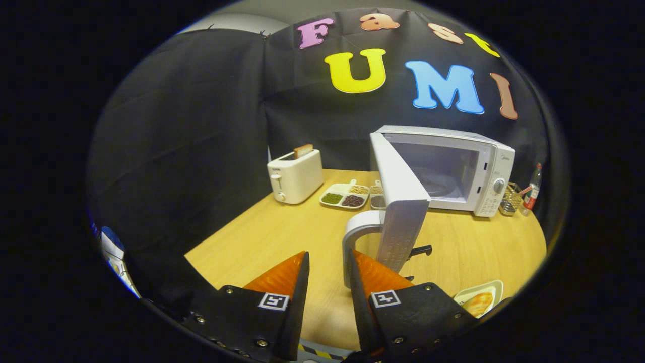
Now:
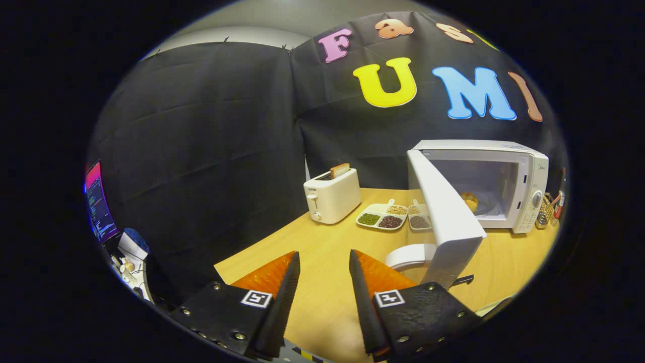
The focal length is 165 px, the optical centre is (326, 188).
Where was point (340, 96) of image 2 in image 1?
[308, 81]
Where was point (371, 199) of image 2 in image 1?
[334, 179]
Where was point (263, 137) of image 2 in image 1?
[228, 120]
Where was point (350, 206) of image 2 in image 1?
[314, 186]
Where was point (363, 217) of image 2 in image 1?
[326, 196]
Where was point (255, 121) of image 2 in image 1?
[221, 103]
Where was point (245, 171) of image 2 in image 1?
[208, 154]
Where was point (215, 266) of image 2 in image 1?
[186, 256]
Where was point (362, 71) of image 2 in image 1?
[334, 58]
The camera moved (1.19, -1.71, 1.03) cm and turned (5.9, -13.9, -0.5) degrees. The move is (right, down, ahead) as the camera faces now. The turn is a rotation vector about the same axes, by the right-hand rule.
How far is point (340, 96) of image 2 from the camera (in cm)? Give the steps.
Match in image 1: (308, 81)
Lens distortion: too large to triangulate
Depth by eye ~ 72.4 cm
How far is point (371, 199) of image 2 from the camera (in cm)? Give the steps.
Match in image 1: (334, 179)
Lens distortion: small
With the camera's turn undone = (334, 179) rotated by (-5.9, 13.9, 0.5) degrees = (375, 196)
Shift in x = 375 - 371 = 4 px, too small to triangulate
Depth by eye ~ 66.5 cm
